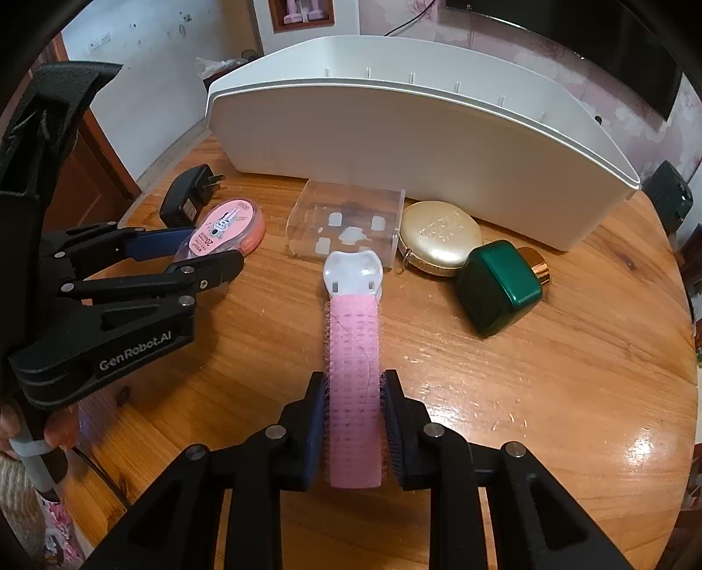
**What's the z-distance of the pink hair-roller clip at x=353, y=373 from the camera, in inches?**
Its depth is about 4 in.

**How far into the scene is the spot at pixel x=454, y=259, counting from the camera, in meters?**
It's about 0.13 m away.

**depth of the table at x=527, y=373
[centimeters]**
Close to 11 cm.

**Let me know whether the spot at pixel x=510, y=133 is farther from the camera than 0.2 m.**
No.

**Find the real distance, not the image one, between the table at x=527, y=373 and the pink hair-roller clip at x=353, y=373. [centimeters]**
9 cm

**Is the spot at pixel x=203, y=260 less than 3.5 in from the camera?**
No.

